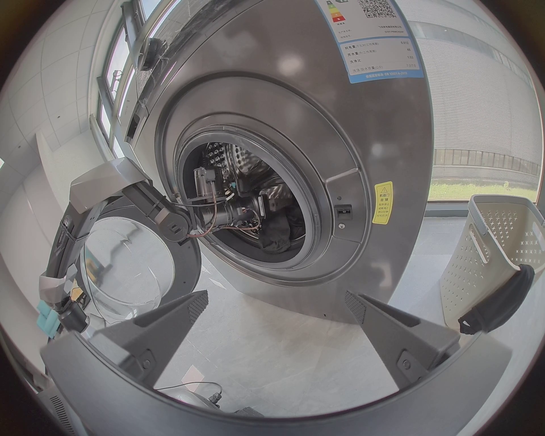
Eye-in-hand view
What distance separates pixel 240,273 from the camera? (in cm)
47.3
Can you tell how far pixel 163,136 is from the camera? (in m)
0.227
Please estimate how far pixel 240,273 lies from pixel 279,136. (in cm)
44.0
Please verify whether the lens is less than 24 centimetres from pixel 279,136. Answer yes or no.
yes
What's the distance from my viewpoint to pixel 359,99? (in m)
0.089
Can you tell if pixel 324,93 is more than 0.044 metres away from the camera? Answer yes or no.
yes
